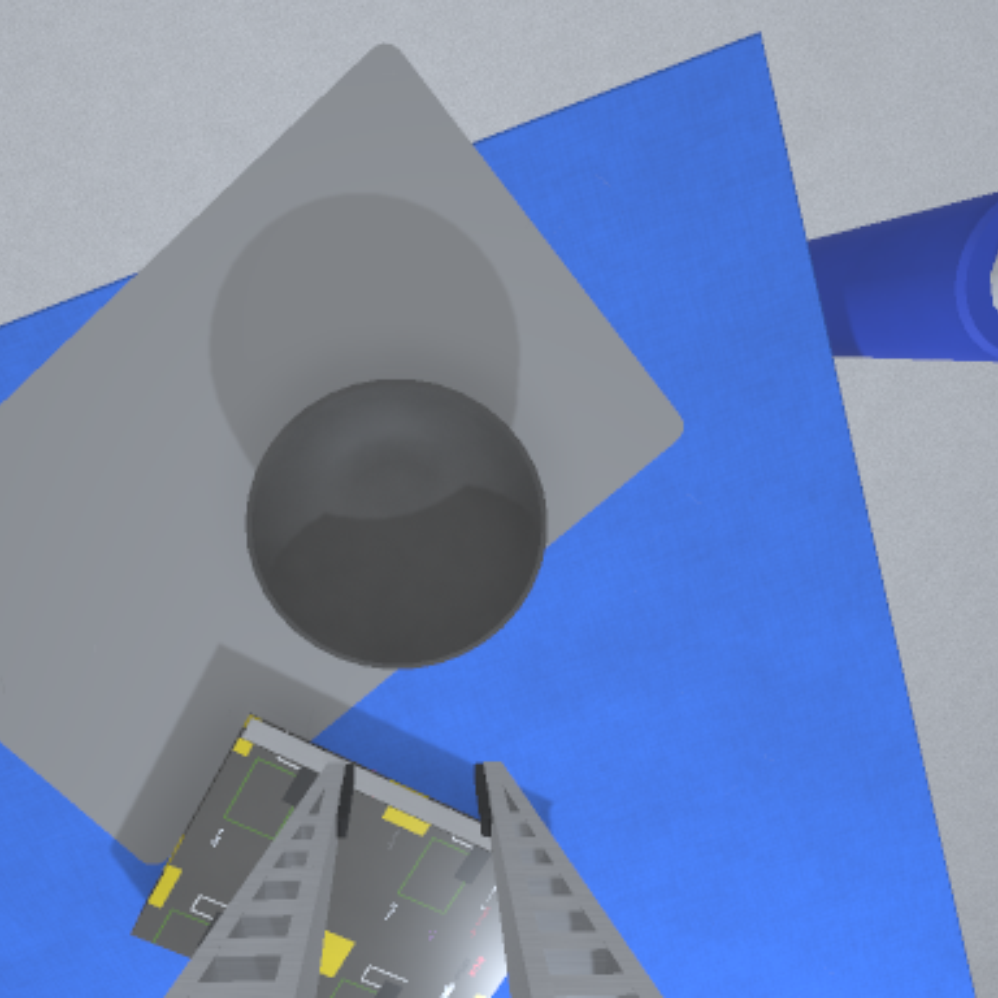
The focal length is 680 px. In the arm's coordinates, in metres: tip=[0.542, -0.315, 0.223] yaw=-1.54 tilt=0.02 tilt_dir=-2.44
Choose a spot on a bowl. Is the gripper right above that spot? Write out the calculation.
Bowl: pixel (396, 523)
Spot straight below the gripper: (410, 526)
Error right in the picture ≈ -0.008 m
Error up in the picture ≈ 0.001 m
Picture right, in the arm's axes = (cos(yaw), sin(yaw)) = (cos(-1.54), sin(-1.54)) = (0.031, -1.000)
Picture up, in the arm's axes = (-sin(yaw), cos(yaw)) = (1.000, 0.031)
Move = error right * picture right + error up * picture up = -0.008 * (0.031, -1.000) + 0.001 * (1.000, 0.031) = (0.001, 0.008) m
New position = tip + move = (0.542, -0.315) + (0.001, 0.008) = (0.543, -0.307) m
Distance to move = sqrt(0.001^2 + 0.008^2) = 0.008 m
Lined up (within 0.02 m)? 0.008 < 0.02, so yes
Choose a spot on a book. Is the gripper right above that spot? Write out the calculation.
Book: pixel (385, 874)
Spot straight below the gripper: (410, 526)
Error right in the picture ≈ -0.013 m
Error up in the picture ≈ -0.207 m
Picture right, in the arm's axes = (cos(yaw), sin(yaw)) = (cos(-1.54), sin(-1.54)) = (0.031, -1.000)
Picture up, in the arm's axes = (-sin(yaw), cos(yaw)) = (1.000, 0.031)
Move = error right * picture right + error up * picture up = -0.013 * (0.031, -1.000) + (-0.207) * (1.000, 0.031) = (-0.207, 0.007) m
New position = tip + move = (0.542, -0.315) + (-0.207, 0.007) = (0.335, -0.308) m
Distance to move = sqrt((-0.207)^2 + 0.007^2) = 0.207 m
Lined up (within 0.02 m)? 0.207 >= 0.02, so no
